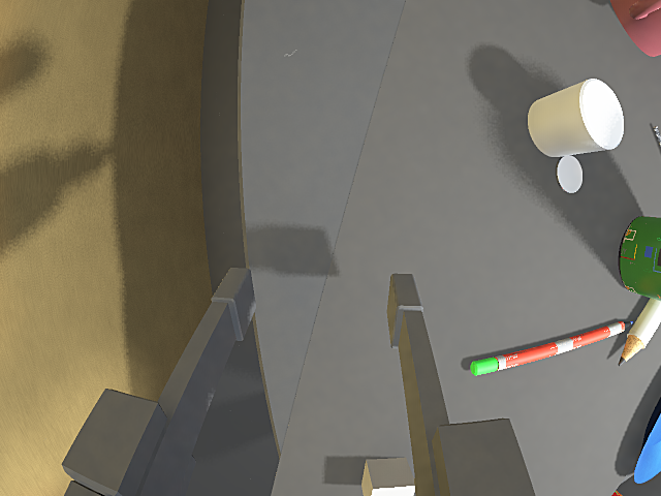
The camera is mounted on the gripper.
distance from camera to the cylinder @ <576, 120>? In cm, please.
Roughly 10.3 centimeters.
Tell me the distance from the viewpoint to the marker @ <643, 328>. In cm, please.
Its depth is about 14.7 centimeters.
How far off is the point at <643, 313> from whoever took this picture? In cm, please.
It's about 15.4 centimeters away.
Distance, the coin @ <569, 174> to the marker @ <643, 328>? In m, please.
roughly 0.132 meters
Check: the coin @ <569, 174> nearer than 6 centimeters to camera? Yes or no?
no
